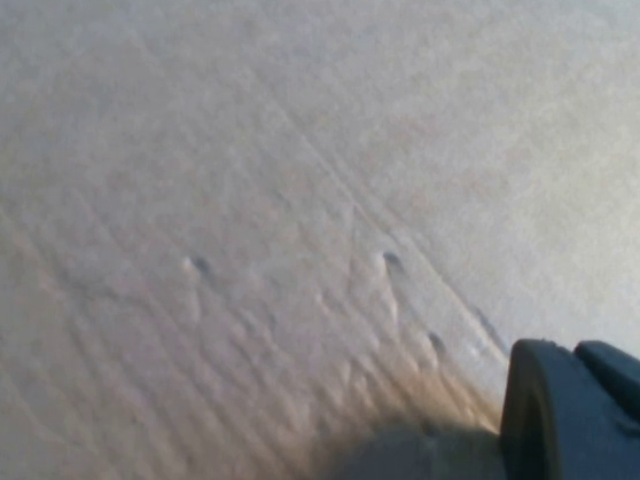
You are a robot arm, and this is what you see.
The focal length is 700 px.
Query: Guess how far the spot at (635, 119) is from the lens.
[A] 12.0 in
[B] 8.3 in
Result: B
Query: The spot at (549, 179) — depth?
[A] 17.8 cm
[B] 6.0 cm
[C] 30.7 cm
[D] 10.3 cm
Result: A
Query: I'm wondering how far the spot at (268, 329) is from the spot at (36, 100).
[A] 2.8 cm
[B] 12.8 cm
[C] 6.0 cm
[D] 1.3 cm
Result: C
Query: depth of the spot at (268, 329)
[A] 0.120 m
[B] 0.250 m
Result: A
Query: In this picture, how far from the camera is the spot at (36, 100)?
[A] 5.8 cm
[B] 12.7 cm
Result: B
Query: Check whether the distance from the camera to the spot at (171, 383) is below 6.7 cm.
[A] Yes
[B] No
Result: B
